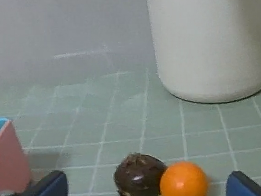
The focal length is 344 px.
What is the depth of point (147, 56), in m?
0.47
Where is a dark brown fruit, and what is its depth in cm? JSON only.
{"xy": [138, 175], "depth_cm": 22.5}
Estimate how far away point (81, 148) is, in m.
0.30
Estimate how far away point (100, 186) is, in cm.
24.9
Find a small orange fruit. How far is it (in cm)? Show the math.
Pixel: (183, 184)
Opposite edges: (160, 186), (209, 186)
Size in pixels = 209 − 160 = 49 px
Physical size ≈ 3.1 cm
Distance = focal length × physical size / size in pixels = 344 × 3.1 / 49 = 21.8 cm
